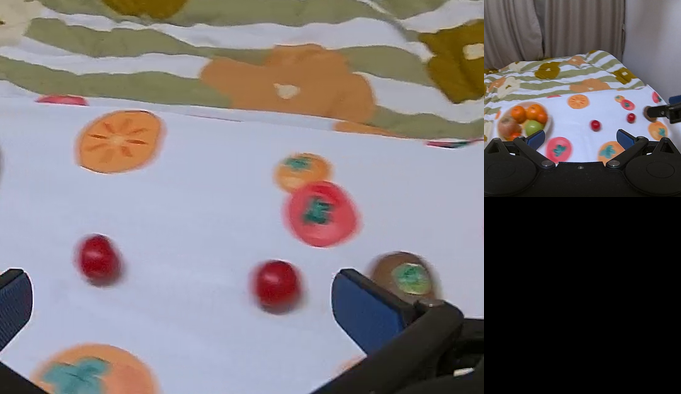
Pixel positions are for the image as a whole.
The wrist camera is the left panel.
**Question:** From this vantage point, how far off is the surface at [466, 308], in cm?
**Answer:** The camera is 31 cm from the surface at [466, 308].

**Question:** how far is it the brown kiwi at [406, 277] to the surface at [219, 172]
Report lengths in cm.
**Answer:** Best guess: 18 cm.

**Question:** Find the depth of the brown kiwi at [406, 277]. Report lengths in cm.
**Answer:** Somewhere near 29 cm.

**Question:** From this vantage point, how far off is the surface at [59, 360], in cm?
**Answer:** It's roughly 29 cm from the lens.

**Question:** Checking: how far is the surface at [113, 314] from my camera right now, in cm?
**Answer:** Depth: 31 cm.

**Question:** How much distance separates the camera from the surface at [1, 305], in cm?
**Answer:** I'd estimate 11 cm.

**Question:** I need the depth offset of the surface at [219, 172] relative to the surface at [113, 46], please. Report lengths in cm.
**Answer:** About -46 cm.

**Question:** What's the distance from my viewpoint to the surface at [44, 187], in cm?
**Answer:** Roughly 39 cm from the viewpoint.

